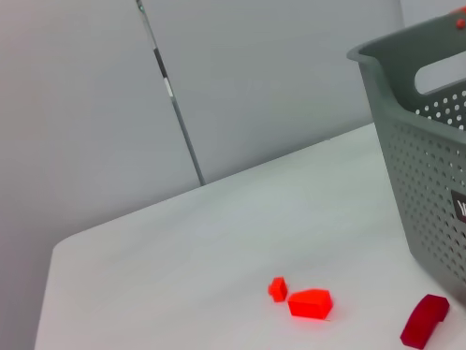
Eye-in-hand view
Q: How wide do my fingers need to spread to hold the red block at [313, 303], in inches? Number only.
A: 0.9
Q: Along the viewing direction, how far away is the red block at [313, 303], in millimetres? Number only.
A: 480
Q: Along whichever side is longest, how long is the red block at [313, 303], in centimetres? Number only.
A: 3.7
